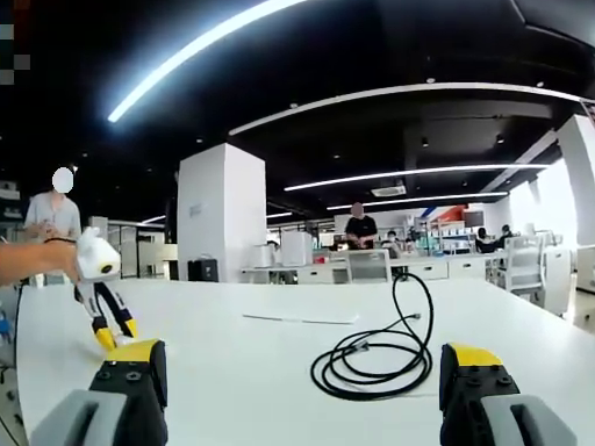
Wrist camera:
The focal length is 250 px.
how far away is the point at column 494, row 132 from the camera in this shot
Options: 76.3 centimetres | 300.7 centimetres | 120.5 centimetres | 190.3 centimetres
300.7 centimetres
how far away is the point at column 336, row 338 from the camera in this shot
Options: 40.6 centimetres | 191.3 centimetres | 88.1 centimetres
40.6 centimetres
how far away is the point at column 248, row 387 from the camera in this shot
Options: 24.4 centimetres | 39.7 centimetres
24.4 centimetres
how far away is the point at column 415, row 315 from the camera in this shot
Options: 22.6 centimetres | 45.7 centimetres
45.7 centimetres
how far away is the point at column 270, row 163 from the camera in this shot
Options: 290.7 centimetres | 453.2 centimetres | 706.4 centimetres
453.2 centimetres
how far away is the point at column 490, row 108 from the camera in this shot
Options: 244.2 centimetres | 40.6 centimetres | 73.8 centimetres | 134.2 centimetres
244.2 centimetres
